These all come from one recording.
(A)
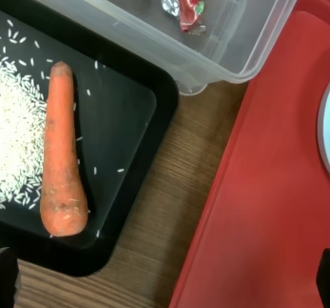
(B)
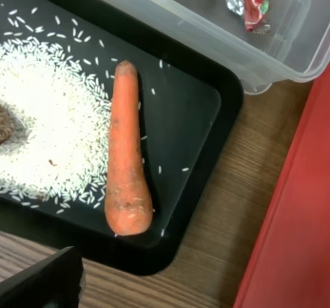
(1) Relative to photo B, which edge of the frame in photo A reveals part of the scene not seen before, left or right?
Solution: Right
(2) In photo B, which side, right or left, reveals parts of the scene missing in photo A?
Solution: Left
